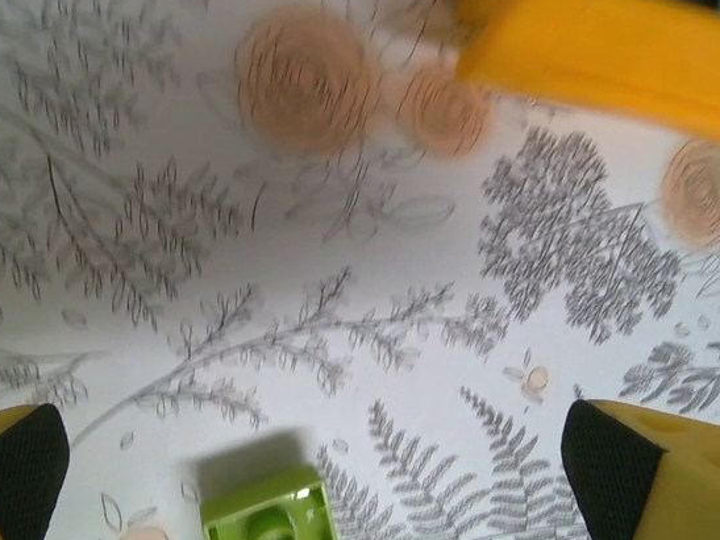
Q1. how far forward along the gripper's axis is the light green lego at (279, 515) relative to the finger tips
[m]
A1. 0.017 metres

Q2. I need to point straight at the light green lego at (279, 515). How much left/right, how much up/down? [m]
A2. Left by 0.008 metres, down by 0.049 metres

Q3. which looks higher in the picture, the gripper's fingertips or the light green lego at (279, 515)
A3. The gripper's fingertips

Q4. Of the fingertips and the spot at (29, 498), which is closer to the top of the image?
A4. The fingertips

